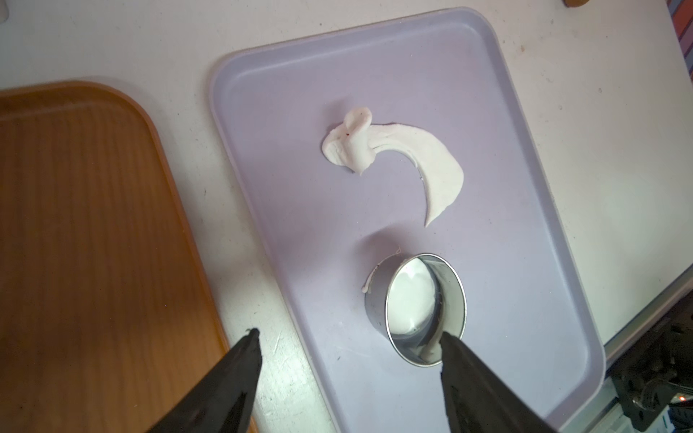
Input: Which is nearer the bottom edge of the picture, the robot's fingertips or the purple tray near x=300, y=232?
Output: The robot's fingertips are nearer the bottom of the picture than the purple tray near x=300, y=232.
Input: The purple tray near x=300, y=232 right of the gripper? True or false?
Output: False.
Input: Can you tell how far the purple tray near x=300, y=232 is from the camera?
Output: 182 mm from the camera.
